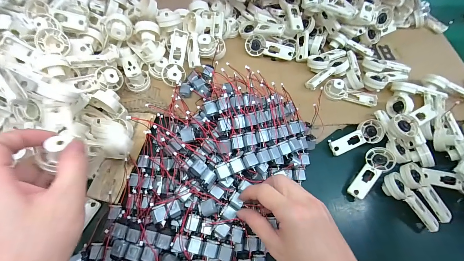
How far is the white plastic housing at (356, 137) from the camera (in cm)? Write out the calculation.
Edges: (328, 146), (384, 127)
Physical size ≈ 9.8 cm
Apparent size = √((384 − 328)² + (146 − 127)²) = 59 px
Focal length ≈ 220 px
Distance = focal length × physical size ÷ apparent size = 220 × 9.8 ÷ 59 = 36.5 cm
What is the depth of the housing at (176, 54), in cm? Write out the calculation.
Edges: (184, 31), (170, 86)
Physical size ≈ 9.7 cm
Apparent size = √((184 − 170)² + (86 − 31)²) = 57 px
Distance = focal length × physical size ÷ apparent size = 220 × 9.7 ÷ 57 = 37.4 cm
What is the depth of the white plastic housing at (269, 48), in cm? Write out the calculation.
Edges: (244, 44), (295, 50)
Physical size ≈ 10.0 cm
Apparent size = √((295 − 244)² + (50 − 44)²) = 51 px
Distance = focal length × physical size ÷ apparent size = 220 × 10.0 ÷ 51 = 43.1 cm
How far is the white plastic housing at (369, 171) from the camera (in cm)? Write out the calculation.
Edges: (389, 150), (348, 193)
Physical size ≈ 9.4 cm
Apparent size = √((389 − 348)² + (193 − 150)²) = 59 px
Distance = focal length × physical size ÷ apparent size = 220 × 9.4 ÷ 59 = 35.1 cm
